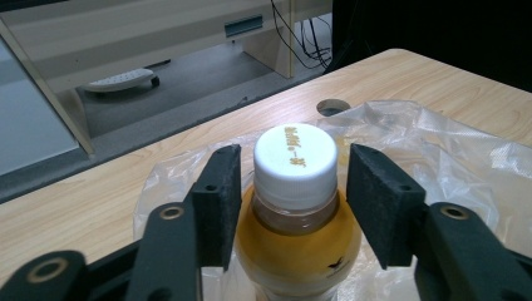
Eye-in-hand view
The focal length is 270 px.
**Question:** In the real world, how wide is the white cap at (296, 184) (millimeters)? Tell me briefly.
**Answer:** The white cap at (296, 184) measures 23 mm across.

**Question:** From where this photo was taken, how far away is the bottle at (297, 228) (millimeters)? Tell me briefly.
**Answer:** The estimated depth of the bottle at (297, 228) from the camera is 84 mm.

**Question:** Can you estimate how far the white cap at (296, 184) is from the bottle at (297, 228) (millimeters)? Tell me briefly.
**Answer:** From the bottle at (297, 228) to the white cap at (296, 184) it is 18 mm.

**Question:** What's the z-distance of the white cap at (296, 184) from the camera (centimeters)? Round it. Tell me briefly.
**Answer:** Relative to the camera, the white cap at (296, 184) sits at a depth of 7 cm.

